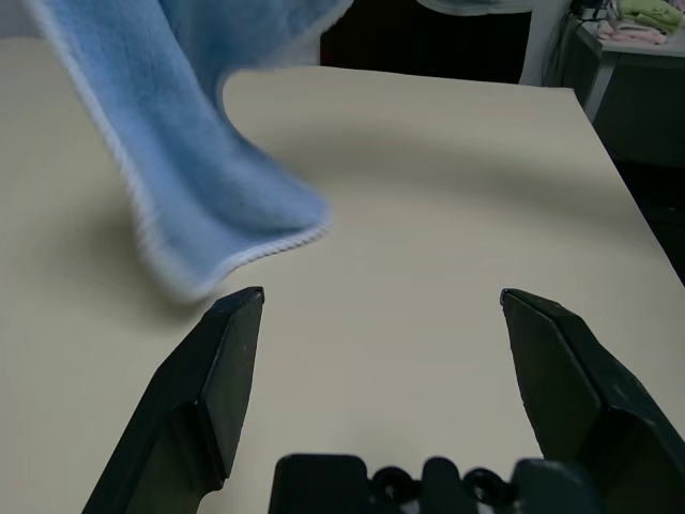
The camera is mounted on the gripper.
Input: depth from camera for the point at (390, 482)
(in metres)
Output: 0.065
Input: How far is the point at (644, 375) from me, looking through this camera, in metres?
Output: 0.266
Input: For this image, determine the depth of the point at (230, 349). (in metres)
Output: 0.094
